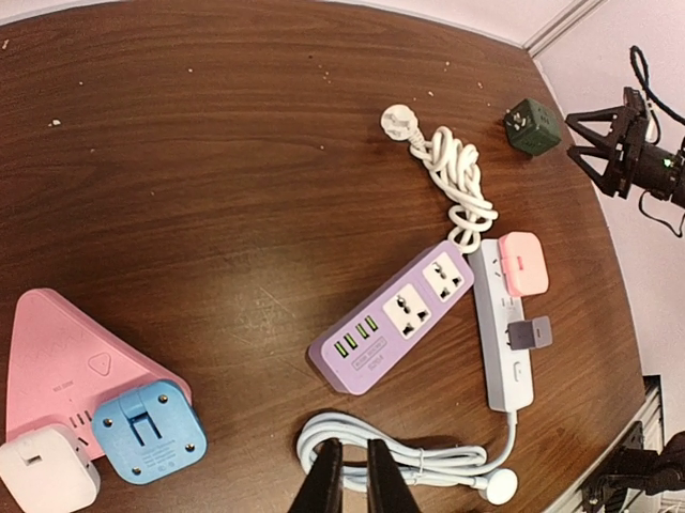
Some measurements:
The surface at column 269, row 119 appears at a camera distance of 31.2 centimetres.
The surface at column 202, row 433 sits 19.3 centimetres from the camera.
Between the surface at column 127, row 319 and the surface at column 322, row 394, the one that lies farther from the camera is the surface at column 322, row 394.
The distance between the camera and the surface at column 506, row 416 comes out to 33.4 centimetres.
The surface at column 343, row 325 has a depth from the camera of 26.4 centimetres.
